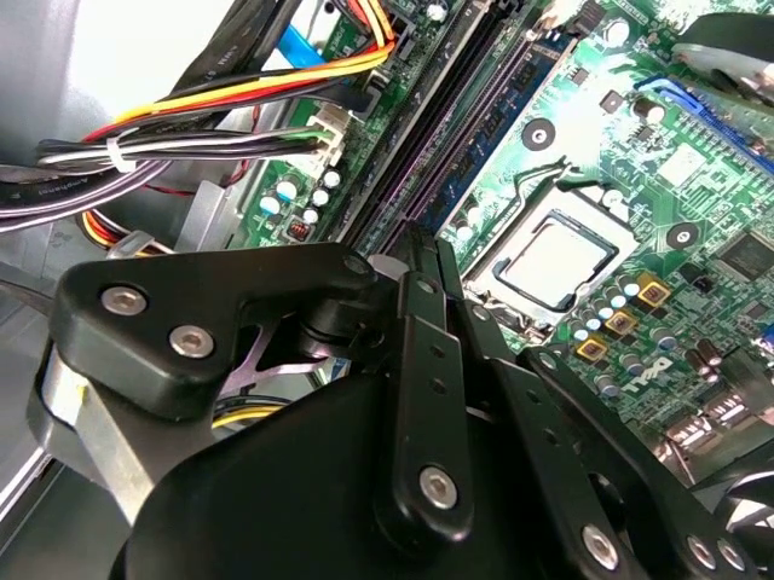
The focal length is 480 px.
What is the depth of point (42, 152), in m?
0.130
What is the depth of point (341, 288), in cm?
11.1
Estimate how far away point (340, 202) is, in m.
0.185
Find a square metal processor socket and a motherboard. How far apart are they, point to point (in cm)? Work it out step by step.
Square metal processor socket: pixel (562, 247), depth ≈ 19.4 cm
Motherboard: pixel (571, 139), depth ≈ 17.5 cm
Offset across the image ≈ 3.8 cm
Depth offset = 19.4 - 17.5 = 1.9 cm
Total distance = sqrt(offset across the image^2 + depth offset^2) = sqrt(3.8^2 + 1.9^2) = 4.2 cm
